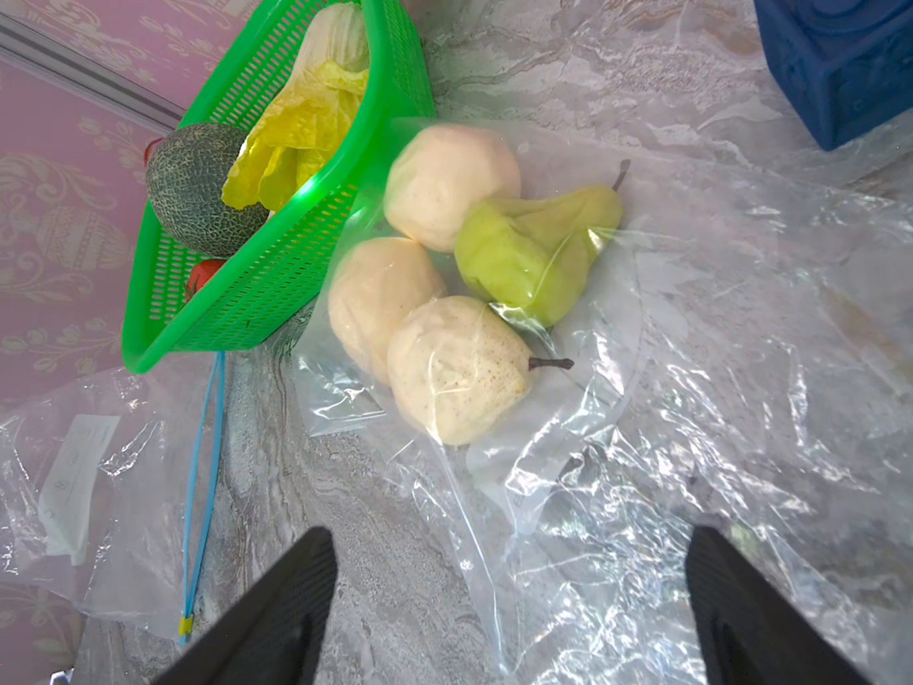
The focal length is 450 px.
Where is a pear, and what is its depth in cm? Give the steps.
Location: (386, 282)
Opposite edges: (347, 351), (415, 242)
Span in the image = sqrt((415 - 347)**2 + (351 - 242)**2) = 128 px
Physical span ~ 7.3 cm
Distance = focal length * physical span / span in the image = 450 * 7.3 / 128 = 25.7 cm
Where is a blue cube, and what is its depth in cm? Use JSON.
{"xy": [876, 7], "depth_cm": 15.5}
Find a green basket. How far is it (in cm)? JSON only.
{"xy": [269, 279], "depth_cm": 35.7}
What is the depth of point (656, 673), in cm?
19.0
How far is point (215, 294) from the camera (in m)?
0.326
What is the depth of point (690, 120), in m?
0.243
